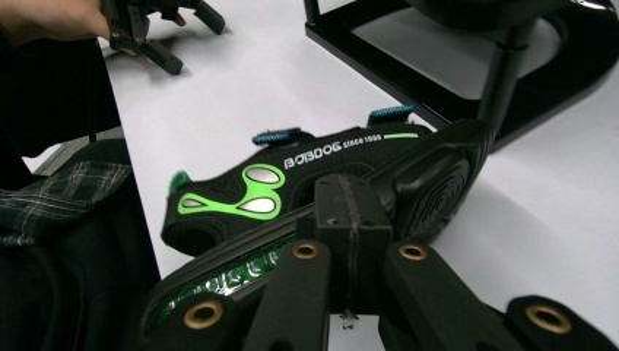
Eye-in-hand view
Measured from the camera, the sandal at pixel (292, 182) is 13.5 cm away.
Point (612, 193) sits 18.6 cm from the camera.
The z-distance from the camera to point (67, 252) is 29.9 cm.
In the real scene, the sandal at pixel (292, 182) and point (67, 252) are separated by 28.5 cm, point to point.
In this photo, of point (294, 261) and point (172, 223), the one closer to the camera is point (294, 261).
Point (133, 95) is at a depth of 36.2 cm.
